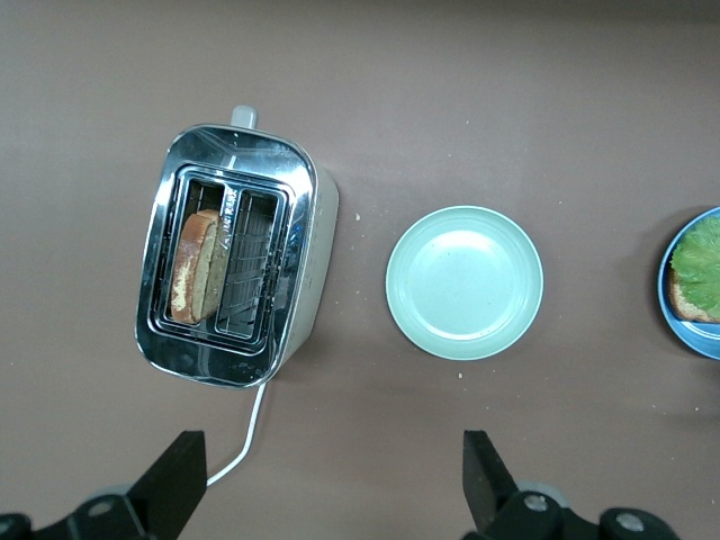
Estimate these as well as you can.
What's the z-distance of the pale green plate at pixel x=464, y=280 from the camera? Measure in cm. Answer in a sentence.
In camera coordinates, the pale green plate at pixel x=464, y=280 has a depth of 57.4 cm.
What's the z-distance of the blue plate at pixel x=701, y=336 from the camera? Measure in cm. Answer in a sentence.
In camera coordinates, the blue plate at pixel x=701, y=336 has a depth of 54.9 cm.
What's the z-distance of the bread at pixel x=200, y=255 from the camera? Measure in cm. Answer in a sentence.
In camera coordinates, the bread at pixel x=200, y=255 has a depth of 37.6 cm.
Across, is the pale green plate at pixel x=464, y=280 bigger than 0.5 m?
no
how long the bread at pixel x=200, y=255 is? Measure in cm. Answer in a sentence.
A ruler laid along the bread at pixel x=200, y=255 would read about 10.3 cm.
